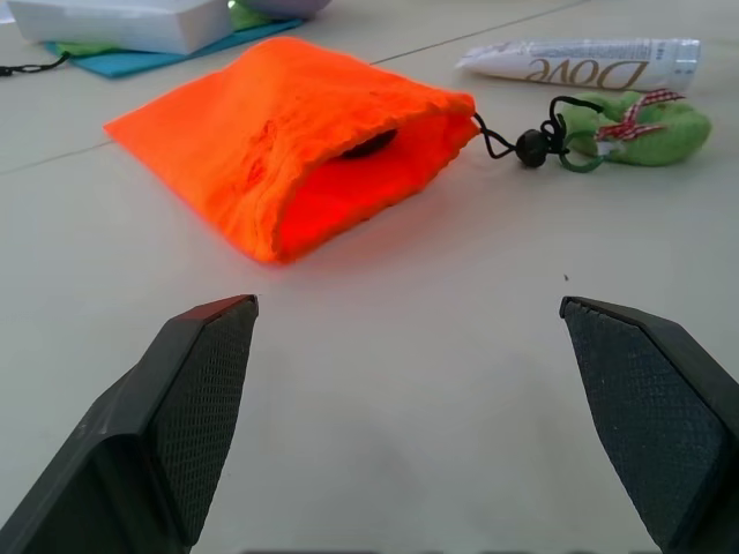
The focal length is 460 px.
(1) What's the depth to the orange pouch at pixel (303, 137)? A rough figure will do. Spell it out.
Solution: one hundred eighty-three millimetres
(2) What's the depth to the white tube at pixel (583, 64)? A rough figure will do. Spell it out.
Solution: two hundred ninety-seven millimetres
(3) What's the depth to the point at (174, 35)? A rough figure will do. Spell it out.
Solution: three hundred eighty-nine millimetres
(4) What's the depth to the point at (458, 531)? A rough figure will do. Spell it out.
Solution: one hundred two millimetres
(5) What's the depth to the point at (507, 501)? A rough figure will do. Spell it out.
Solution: one hundred four millimetres
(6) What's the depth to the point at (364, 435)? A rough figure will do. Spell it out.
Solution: one hundred nineteen millimetres
